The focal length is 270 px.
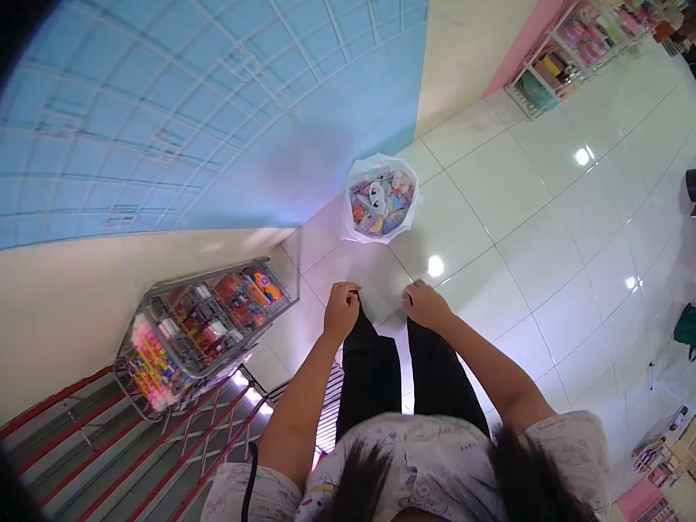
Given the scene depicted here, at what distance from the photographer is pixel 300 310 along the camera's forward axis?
4.136 ft

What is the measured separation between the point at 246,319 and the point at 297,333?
359 millimetres

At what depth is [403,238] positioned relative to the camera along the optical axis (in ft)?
3.73

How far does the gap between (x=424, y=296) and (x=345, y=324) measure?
17.4cm

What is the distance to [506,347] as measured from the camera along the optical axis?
1081mm

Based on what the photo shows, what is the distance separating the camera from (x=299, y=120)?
0.46m

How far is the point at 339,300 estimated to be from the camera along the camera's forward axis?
552 mm

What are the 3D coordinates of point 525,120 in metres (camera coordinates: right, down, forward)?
(0.804, -0.674, 0.916)

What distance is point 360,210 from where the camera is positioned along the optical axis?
0.98 metres

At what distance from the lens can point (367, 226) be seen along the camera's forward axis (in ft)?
3.21

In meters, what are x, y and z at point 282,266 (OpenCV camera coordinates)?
(-0.306, 0.023, 1.235)

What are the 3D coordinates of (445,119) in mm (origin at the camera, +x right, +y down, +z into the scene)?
(417, -631, 1008)

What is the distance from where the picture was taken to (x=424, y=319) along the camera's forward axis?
0.51 meters

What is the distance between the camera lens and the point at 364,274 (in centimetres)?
117.1

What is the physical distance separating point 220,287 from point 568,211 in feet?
5.22

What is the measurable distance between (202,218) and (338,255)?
716 mm
